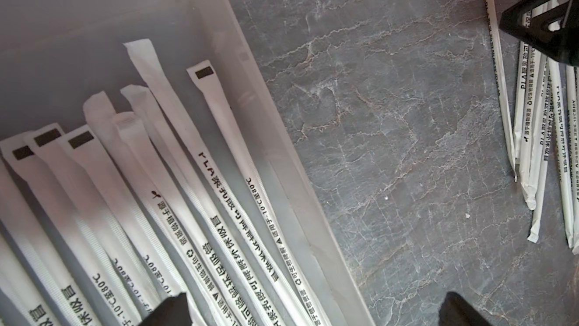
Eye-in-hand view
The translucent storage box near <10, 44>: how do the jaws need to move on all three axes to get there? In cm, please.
15.5 cm to the left, 6.2 cm up and 9.4 cm forward to reach the translucent storage box near <10, 44>.

